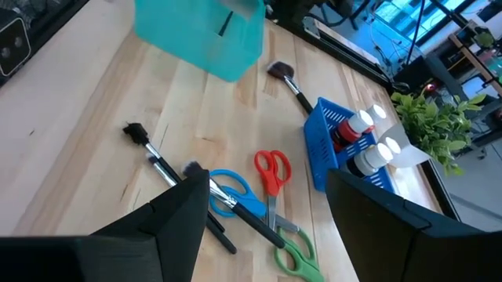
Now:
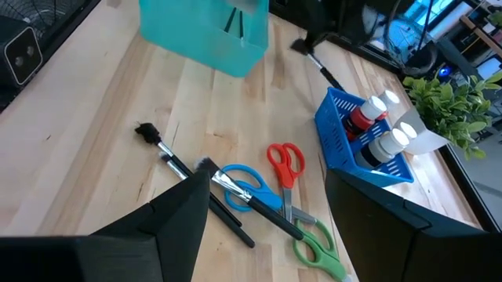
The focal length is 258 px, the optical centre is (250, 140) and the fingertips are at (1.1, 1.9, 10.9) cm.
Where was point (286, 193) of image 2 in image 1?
[271, 201]
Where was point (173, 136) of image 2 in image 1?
[161, 138]
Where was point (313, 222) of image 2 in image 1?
[295, 231]
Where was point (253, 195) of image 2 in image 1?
[238, 201]
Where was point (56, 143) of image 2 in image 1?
[40, 139]
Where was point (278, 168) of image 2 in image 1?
[264, 175]
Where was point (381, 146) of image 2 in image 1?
[366, 160]
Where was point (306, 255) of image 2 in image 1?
[286, 263]
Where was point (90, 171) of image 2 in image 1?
[74, 169]
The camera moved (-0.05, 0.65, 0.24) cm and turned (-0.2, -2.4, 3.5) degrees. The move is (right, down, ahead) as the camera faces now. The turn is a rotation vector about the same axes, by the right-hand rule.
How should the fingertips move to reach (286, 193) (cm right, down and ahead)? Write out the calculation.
Same point in image 1: (271, 201)
Lens distortion: small
With the camera's turn undone = (271, 201) rotated by (0.2, 2.4, -3.5) degrees = (286, 199)
Disparity in y = 199 − 193 = 6 px, too small to triangulate
Depth by eye ≈ 30.7 cm
Right of the camera = (x − centre x) × depth ÷ focal length = (286 − 250) × 30.7 ÷ 258 = 4.3 cm
Down from the camera = (y − centre y) × depth ÷ focal length = (193 − 140) × 30.7 ÷ 258 = 6.3 cm
Offset = (right, down, depth) − fingertips = (4.3, 6.3, 30.7) − (1.1, 1.9, 10.9) = (3.2, 4.4, 19.8) cm
Between the fingers? no
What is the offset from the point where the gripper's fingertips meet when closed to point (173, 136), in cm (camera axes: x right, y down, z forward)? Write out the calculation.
Same point in image 1: (161, 138)
Lens distortion: small
With the camera's turn undone = (161, 138) rotated by (0.2, 2.4, -3.5) degrees = (173, 142)
Disparity in y = 142 − 136 = 6 px, too small to triangulate
Depth by eye ≈ 29.6 cm
Right of the camera = (x − centre x) × depth ÷ focal length = (173 − 250) × 29.6 ÷ 258 = -8.8 cm
Down from the camera = (y − centre y) × depth ÷ focal length = (136 − 140) × 29.6 ÷ 258 = -0.5 cm
Offset = (right, down, depth) − fingertips = (-8.8, -0.5, 29.6) − (1.1, 1.9, 10.9) = (-9.9, -2.4, 18.7) cm
Between the fingers? no
